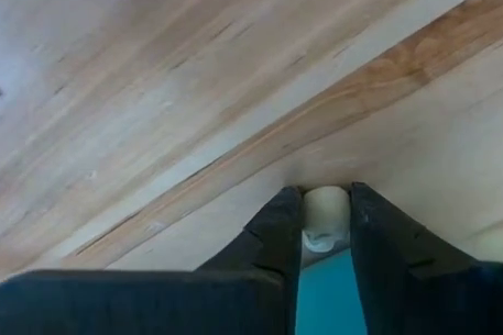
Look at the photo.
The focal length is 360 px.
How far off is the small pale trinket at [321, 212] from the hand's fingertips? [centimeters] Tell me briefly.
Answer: That's about 1.0 cm.
